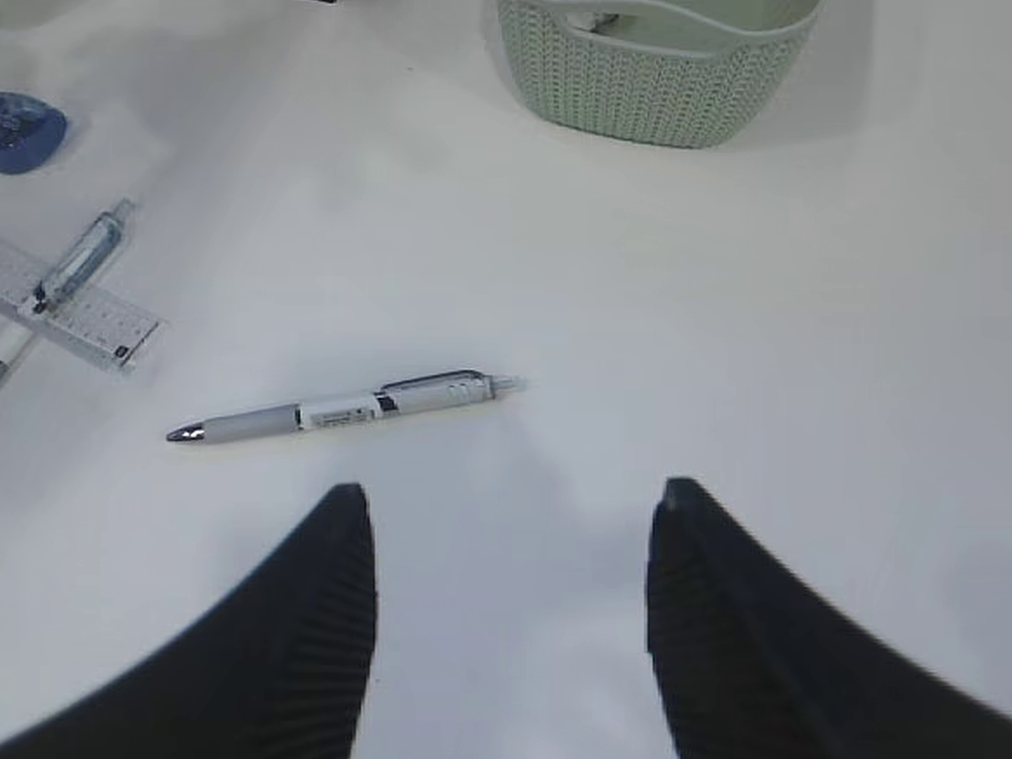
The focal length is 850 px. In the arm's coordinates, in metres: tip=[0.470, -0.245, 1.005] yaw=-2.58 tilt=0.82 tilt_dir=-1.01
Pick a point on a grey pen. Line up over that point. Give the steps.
Grey pen: at (417, 395)
Spot straight below the gripper: (497, 616)
Error right in the picture ≈ -0.034 m
Error up in the picture ≈ 0.091 m
Picture right, in the arm's axes = (cos(yaw), sin(yaw)) = (cos(-2.58), sin(-2.58)) = (-0.846, -0.533)
Picture up, in the arm's axes = (-sin(yaw), cos(yaw)) = (0.533, -0.846)
Move = error right × picture right + error up × picture up = -0.034 × (-0.846, -0.533) + 0.091 × (0.533, -0.846) = (0.077, -0.059) m
Goal = tip + move = (0.470, -0.245) + (0.077, -0.059) = (0.547, -0.304) m
Length of the move = √(0.077² + (-0.059)²) = 0.097 m
Lined up before the move (within 0.02 m)? 0.097 ≥ 0.02, so no
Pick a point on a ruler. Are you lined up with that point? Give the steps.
Ruler: at (92, 325)
Spot straight below the gripper: (497, 616)
Error right in the picture ≈ -0.181 m
Error up in the picture ≈ 0.128 m
Picture right, in the arm's axes = (cos(yaw), sin(yaw)) = (cos(-2.58), sin(-2.58)) = (-0.846, -0.533)
Picture up, in the arm's axes = (-sin(yaw), cos(yaw)) = (0.533, -0.846)
Move = error right × picture right + error up × picture up = -0.181 × (-0.846, -0.533) + 0.128 × (0.533, -0.846) = (0.221, -0.012) m
Goal = tip + move = (0.470, -0.245) + (0.221, -0.012) = (0.691, -0.257) m
Length of the move = √(0.221² + (-0.012)²) = 0.221 m
Lined up (within 0.02 m)? 0.221 ≥ 0.02, so no
